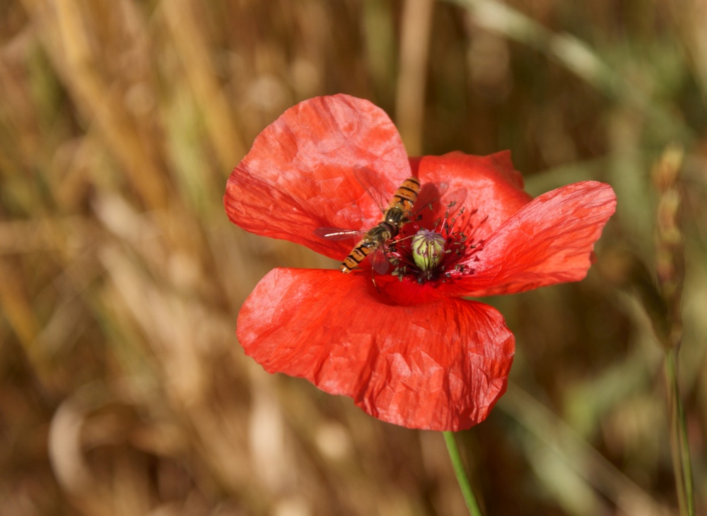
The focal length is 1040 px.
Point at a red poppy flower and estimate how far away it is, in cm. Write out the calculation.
Pixel: (413, 298)
Endpoints: (224, 202), (580, 278)
Size in the image = √((580 - 224)² + (278 - 202)²) = 364 px
True size ≈ 4.7 cm
Distance from the camera = focal length × true size / size in the image = 1040 × 4.7 / 364 = 13.4 cm
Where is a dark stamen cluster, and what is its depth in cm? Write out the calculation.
Pixel: (433, 244)
Endpoints: (392, 273), (465, 235)
Size in the image = √((465 - 392)² + (273 - 235)²) = 82 px
True size ≈ 1.2 cm
Distance from the camera = focal length × true size / size in the image = 1040 × 1.2 / 82 = 15.2 cm
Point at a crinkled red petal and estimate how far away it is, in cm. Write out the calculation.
Pixel: (380, 347)
Endpoints: (242, 309), (505, 381)
Size in the image = √((505 - 242)² + (381 - 309)²) = 273 px
True size ≈ 3.3 cm
Distance from the camera = focal length × true size / size in the image = 1040 × 3.3 / 273 = 12.6 cm
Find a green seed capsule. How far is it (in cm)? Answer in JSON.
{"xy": [427, 249], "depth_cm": 14.6}
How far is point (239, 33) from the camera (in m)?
0.20
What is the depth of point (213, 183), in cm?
20.1
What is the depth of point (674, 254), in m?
0.12
